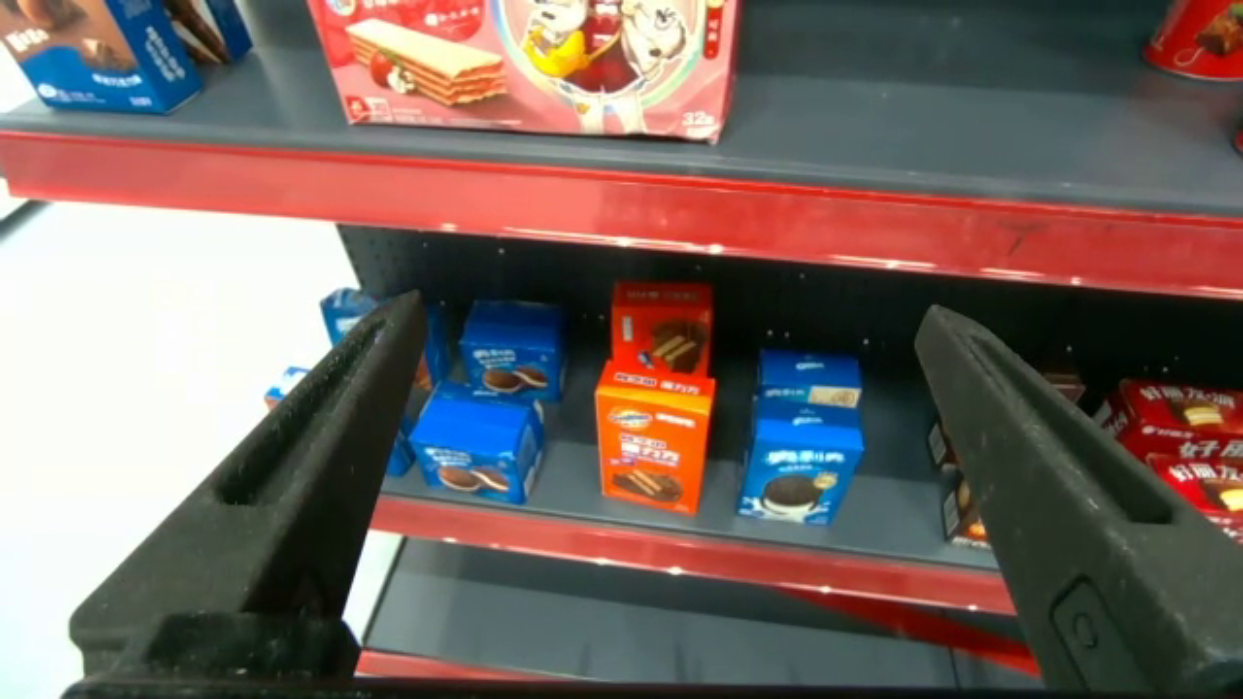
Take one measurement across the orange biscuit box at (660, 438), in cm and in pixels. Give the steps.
Actual size ≈ 10.2 cm
Endpoints: (599, 430), (706, 445)
Size in the image = √((706 - 599)² + (445 - 430)²) = 108 px
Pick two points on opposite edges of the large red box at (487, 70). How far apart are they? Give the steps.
Actual size ≈ 22.5 cm
Endpoints: (333, 70), (731, 70)
Size in the image = 731 - 333 = 398 px
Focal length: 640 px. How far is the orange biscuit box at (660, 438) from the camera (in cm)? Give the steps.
Depth = focal length · actual size / size in the image = 640 · 10.2 / 108 = 60.4 cm
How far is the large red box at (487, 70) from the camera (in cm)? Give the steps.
Depth = focal length · actual size / size in the image = 640 · 22.5 / 398 = 36.2 cm
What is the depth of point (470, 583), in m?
1.051
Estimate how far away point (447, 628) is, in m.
1.010
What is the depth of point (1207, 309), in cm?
71.1
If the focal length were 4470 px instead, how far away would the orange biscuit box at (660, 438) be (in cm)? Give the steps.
Depth = focal length · actual size / size in the image = 4470 · 10.2 / 108 = 422.2 cm
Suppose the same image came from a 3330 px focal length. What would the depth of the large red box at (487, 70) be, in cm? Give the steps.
Depth = focal length · actual size / size in the image = 3330 · 22.5 / 398 = 188.3 cm
